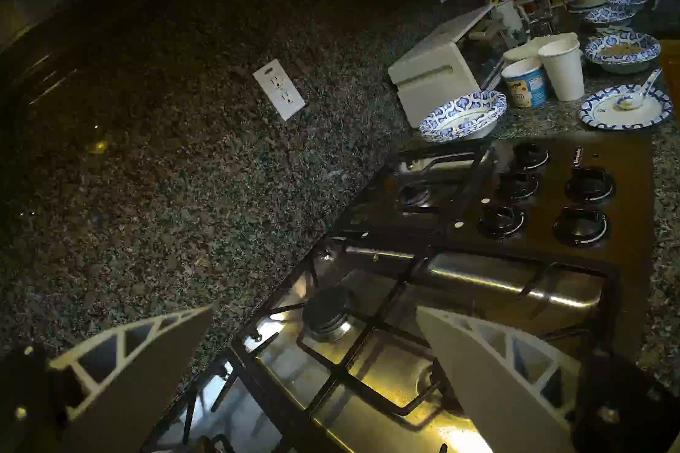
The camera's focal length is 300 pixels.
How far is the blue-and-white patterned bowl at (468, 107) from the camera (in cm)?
59.0
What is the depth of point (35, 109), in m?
0.370
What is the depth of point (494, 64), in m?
0.677
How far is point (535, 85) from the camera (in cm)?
54.6
